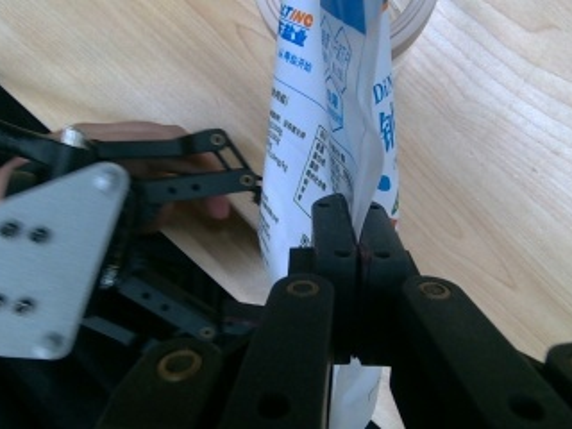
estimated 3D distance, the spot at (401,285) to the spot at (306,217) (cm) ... 7.7
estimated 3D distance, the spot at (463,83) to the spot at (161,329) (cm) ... 22.5
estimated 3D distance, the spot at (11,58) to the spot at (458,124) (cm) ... 30.9
